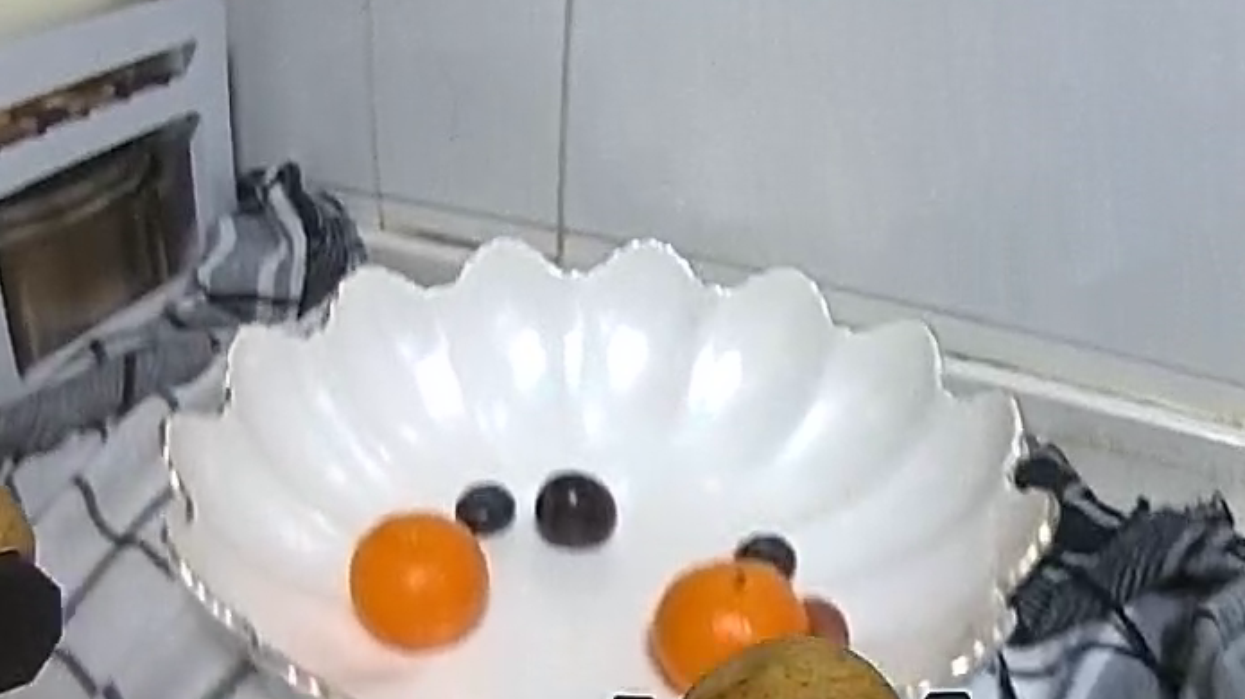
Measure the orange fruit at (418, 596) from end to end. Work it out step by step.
True span: about 4.2 cm
Opposite edges: (418, 513), (418, 649)
Apparent span = 649 - 513 = 136 px
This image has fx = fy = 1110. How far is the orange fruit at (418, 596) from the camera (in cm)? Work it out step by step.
Distance = focal length * true span / apparent span = 1110 * 4.2 / 136 = 34.3 cm
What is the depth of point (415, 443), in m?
0.41
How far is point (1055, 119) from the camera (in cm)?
41.5
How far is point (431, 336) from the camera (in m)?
0.43
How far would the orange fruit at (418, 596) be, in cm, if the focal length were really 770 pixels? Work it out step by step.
Distance = focal length * true span / apparent span = 770 * 4.2 / 136 = 23.8 cm
